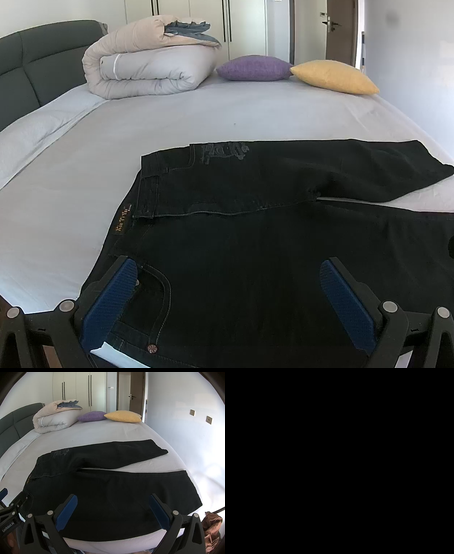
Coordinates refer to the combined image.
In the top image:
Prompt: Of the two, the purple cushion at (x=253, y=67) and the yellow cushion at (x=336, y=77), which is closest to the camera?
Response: yellow cushion

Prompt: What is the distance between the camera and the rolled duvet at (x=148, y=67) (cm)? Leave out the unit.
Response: 88.7

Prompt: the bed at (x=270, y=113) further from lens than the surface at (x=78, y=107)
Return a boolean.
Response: false

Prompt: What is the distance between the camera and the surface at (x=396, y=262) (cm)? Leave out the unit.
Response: 22.6

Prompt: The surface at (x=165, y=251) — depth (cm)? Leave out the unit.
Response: 27.6

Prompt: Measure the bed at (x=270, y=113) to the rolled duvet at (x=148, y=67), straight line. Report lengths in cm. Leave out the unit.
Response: 63.0

